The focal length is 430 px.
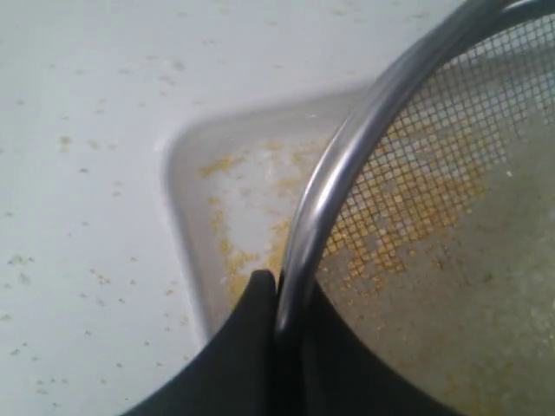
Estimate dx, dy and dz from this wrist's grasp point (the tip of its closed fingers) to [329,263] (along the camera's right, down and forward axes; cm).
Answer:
(2.1, 0.0, 6.0)

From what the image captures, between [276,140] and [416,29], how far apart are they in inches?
3.19

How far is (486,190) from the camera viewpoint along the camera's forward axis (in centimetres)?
18.6

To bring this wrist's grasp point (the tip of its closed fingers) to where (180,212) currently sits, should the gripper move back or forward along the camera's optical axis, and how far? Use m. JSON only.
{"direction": "forward", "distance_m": 0.063}

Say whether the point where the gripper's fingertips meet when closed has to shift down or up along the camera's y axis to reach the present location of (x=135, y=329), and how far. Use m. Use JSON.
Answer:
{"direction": "down", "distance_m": 0.032}

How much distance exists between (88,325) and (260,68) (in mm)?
137

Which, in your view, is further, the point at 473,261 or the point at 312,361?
the point at 473,261

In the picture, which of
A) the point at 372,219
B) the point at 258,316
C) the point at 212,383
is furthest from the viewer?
the point at 372,219

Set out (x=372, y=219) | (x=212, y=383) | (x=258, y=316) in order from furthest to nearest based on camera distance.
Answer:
(x=372, y=219), (x=258, y=316), (x=212, y=383)

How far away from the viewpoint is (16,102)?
6.99 inches

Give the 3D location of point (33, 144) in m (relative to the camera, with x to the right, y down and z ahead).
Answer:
(-0.102, -0.018, 0.180)

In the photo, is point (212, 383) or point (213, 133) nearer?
point (212, 383)

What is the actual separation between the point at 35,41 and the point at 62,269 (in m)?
0.096

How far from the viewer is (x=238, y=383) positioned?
67mm

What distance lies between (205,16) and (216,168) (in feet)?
0.213

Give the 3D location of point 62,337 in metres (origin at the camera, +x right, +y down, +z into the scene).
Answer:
(-0.094, 0.066, 0.190)

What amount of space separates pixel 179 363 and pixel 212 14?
0.157m

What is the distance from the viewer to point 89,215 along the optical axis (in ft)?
0.609

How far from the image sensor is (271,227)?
0.634 feet

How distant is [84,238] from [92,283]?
0.067ft

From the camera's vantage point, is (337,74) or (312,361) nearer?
(312,361)

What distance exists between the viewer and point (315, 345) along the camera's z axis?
0.079m

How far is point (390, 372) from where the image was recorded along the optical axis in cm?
7.1

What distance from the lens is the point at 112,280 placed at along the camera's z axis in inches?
7.48

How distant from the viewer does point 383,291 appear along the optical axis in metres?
0.183

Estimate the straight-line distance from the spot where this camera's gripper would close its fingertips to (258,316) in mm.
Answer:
31

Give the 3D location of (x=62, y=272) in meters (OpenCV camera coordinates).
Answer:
(-0.093, 0.036, 0.187)
